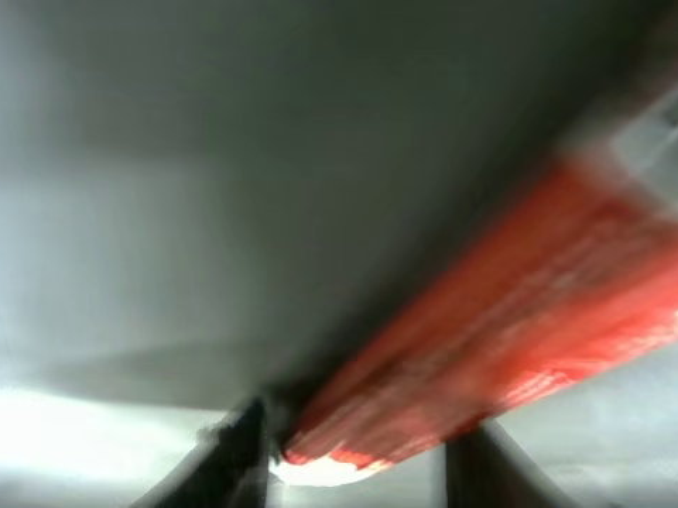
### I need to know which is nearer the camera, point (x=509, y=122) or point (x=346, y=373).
Point (x=509, y=122).

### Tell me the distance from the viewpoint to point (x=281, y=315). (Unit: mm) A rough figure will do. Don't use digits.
Seventy-six millimetres.

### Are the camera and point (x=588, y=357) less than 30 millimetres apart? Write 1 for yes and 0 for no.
0

